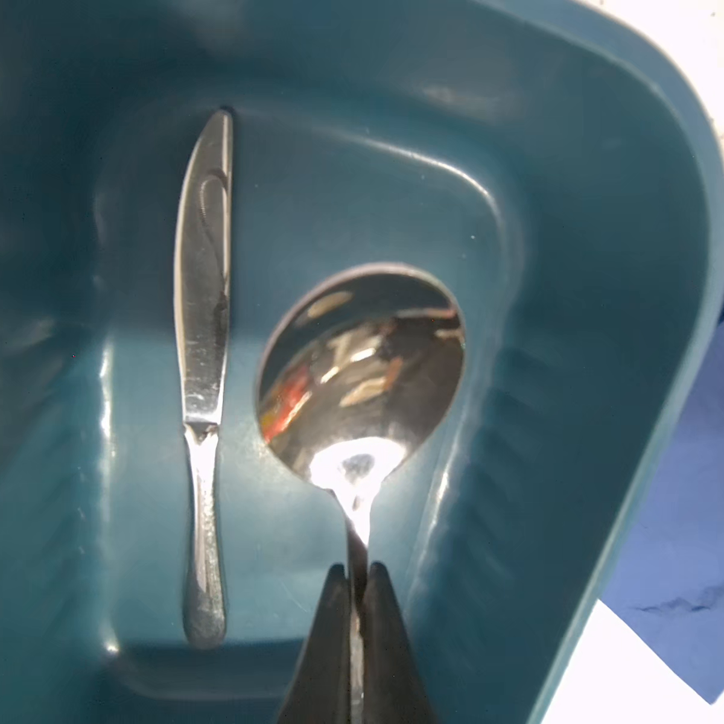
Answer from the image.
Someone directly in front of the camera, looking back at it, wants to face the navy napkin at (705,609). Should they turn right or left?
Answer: left
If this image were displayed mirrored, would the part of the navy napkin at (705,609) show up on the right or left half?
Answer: left
